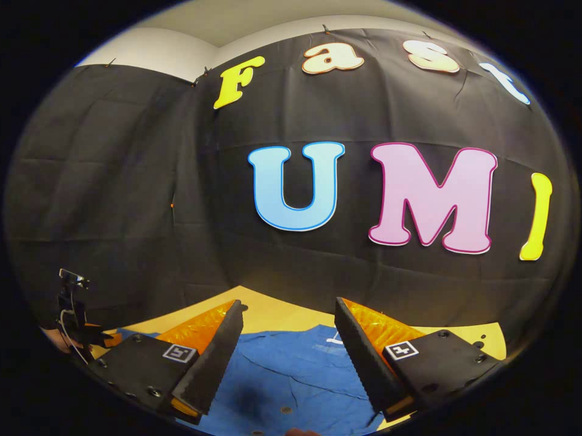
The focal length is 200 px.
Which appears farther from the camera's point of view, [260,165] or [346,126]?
[260,165]

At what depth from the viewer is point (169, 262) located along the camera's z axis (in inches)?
35.41

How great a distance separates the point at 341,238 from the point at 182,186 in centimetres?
76.4

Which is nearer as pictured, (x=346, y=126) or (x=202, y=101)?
(x=346, y=126)

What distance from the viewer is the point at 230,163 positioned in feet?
2.424

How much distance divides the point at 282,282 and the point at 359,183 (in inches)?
19.28

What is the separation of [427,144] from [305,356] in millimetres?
712

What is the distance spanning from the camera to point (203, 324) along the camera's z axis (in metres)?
0.096

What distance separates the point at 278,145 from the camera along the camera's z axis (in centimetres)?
63.3

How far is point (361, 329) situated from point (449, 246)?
1.606 feet

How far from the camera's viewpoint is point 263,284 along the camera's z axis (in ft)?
2.480

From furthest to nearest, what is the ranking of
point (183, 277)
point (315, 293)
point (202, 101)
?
point (183, 277)
point (202, 101)
point (315, 293)

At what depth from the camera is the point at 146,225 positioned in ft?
2.722

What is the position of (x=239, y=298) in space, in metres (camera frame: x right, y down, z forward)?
(-0.210, 0.374, 0.712)

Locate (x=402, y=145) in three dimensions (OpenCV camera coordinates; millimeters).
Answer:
(301, -223, 430)

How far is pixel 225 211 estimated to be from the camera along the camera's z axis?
2.556 ft

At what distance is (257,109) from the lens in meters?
0.655

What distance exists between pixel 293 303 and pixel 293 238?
307 mm

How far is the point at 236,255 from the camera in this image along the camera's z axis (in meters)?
0.790

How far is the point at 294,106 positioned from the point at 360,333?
71.6 cm

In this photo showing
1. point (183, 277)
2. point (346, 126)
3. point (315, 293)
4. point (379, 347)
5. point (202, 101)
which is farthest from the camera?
point (183, 277)

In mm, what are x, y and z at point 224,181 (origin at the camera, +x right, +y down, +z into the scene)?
(-277, -172, 764)

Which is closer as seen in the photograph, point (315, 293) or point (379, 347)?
point (379, 347)
